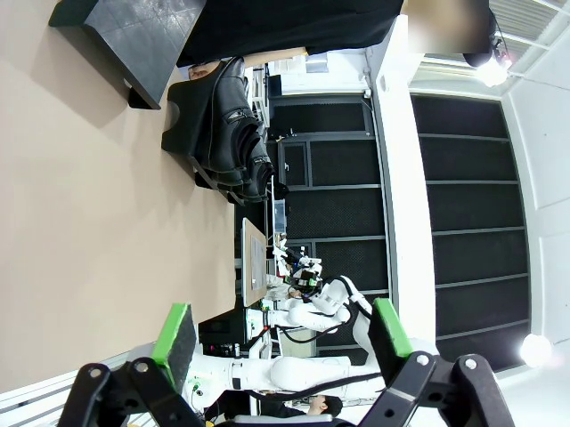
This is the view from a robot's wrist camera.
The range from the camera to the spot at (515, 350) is 368 cm.
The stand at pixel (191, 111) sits 61 cm from the camera.
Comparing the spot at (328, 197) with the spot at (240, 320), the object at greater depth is the spot at (328, 197).
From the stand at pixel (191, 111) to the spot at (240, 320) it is 164 cm.
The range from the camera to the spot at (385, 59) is 413 cm.
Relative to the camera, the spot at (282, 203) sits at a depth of 478 cm.
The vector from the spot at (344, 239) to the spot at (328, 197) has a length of 69 cm.
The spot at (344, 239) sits 467 cm from the camera.
